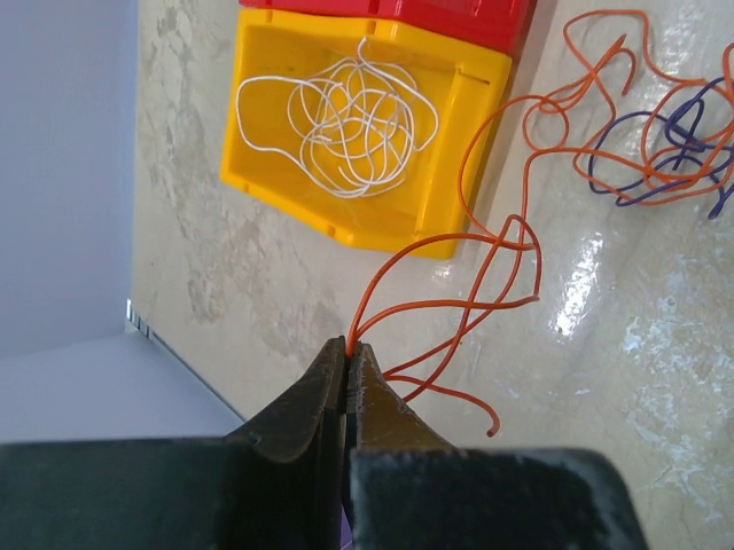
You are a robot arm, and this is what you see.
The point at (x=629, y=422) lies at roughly 25.0 cm from the camera.
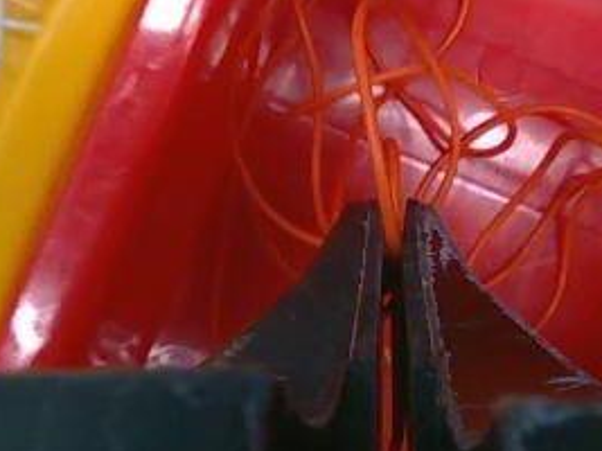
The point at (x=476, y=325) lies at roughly 9.2 cm from the camera.
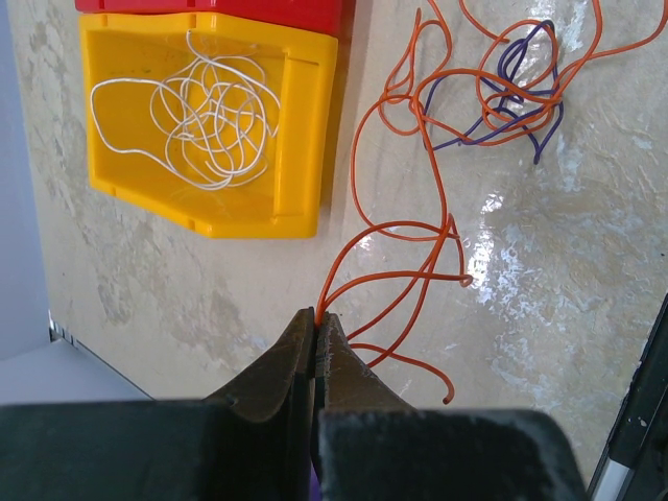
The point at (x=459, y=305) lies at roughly 24.6 cm from the camera.
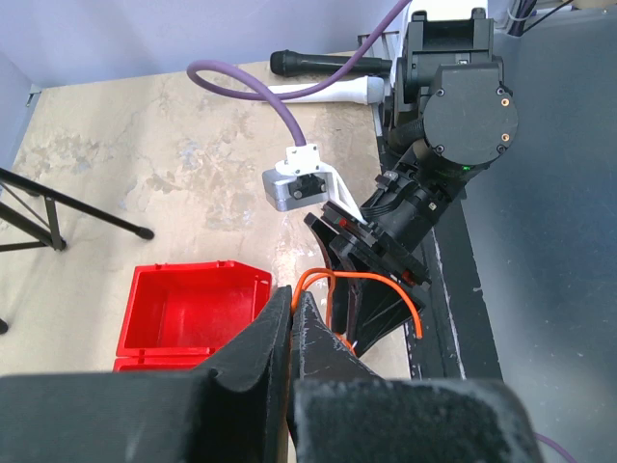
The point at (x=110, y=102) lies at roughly 77.6 cm from the camera.
